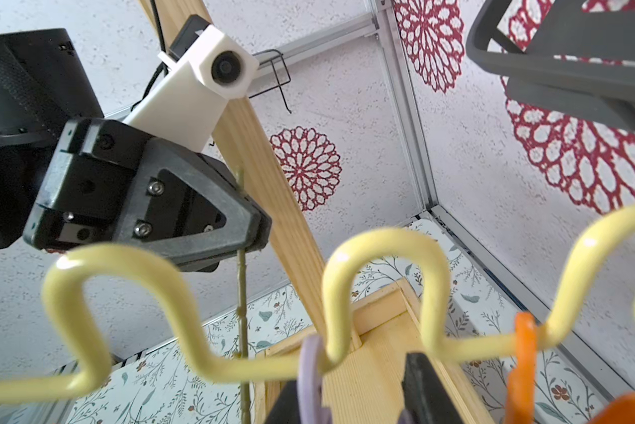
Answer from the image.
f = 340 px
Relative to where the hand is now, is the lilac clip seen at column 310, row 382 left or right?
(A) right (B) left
(B)
